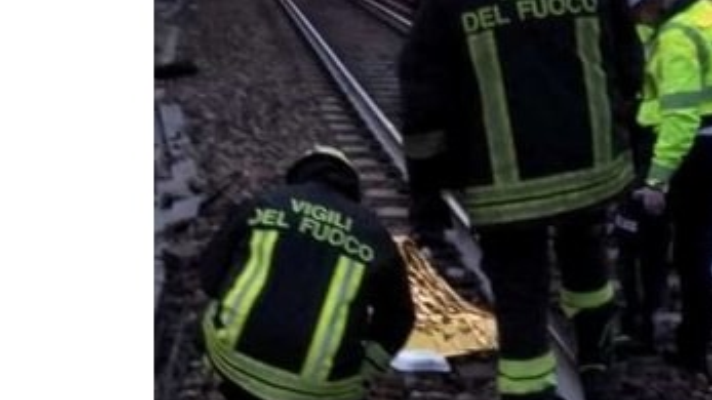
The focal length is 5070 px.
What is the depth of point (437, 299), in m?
9.775
